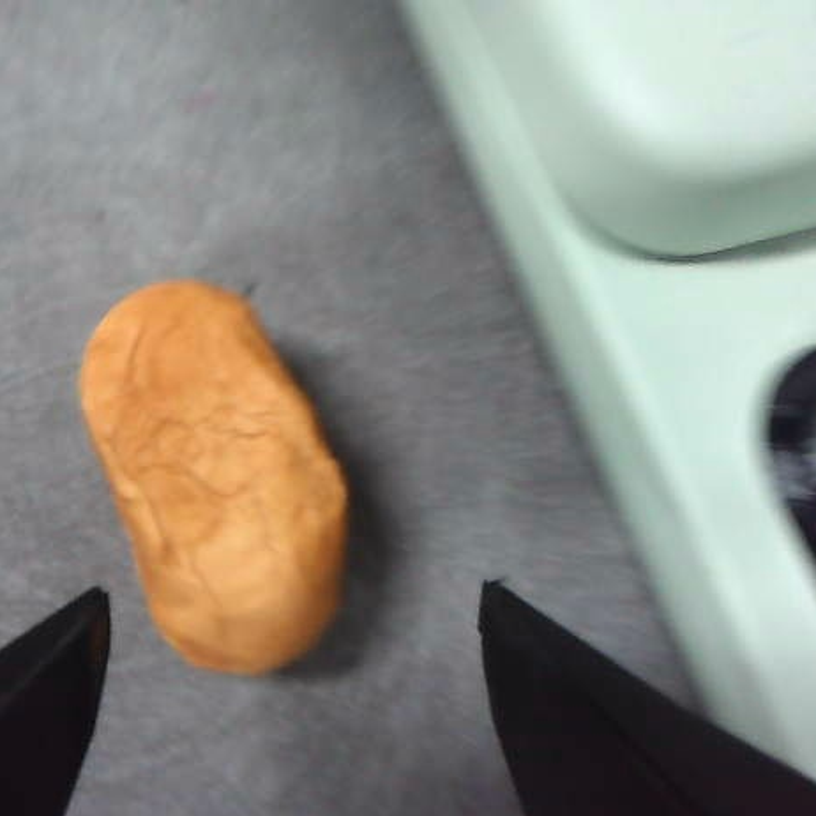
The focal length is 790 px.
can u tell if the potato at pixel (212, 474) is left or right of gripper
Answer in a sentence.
The potato at pixel (212, 474) is positioned to the gripper's left.
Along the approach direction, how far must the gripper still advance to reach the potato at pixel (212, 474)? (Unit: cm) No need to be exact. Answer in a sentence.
In the pointing direction, the distance still to close between the jaws and the potato at pixel (212, 474) is 5 cm.
